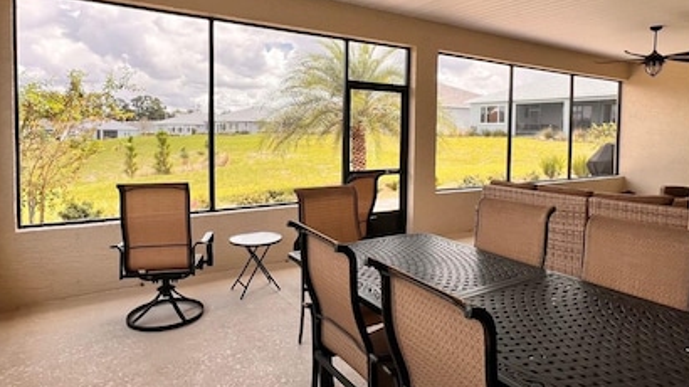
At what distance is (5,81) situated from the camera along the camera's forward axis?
3365 millimetres

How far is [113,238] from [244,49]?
2167mm

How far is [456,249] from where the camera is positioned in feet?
8.36

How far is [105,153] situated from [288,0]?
2312 mm

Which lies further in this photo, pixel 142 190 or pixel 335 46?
pixel 335 46

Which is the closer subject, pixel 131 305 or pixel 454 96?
pixel 131 305

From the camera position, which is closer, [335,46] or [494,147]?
[335,46]

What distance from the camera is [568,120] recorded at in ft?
25.1

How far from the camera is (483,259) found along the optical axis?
2.32 meters

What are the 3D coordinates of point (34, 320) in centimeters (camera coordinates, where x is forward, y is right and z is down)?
(339, -228, 91)

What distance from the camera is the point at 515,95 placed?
6700 mm

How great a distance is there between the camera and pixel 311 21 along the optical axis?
4553 millimetres

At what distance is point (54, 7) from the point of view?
11.7 ft

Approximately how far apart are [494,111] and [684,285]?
516 centimetres

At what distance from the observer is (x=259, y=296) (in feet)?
12.5

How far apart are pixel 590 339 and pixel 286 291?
9.25 ft

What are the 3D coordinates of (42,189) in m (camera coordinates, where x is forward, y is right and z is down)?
(3.71, -2.50, -0.06)

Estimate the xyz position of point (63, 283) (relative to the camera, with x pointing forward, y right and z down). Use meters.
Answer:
(3.76, -2.31, 0.72)

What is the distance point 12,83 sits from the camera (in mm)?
3397

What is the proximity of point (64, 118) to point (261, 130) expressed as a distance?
175cm

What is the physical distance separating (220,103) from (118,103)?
0.90 metres

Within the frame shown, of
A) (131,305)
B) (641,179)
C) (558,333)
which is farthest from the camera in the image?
(641,179)

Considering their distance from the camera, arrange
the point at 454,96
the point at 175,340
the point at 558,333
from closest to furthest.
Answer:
the point at 558,333, the point at 175,340, the point at 454,96
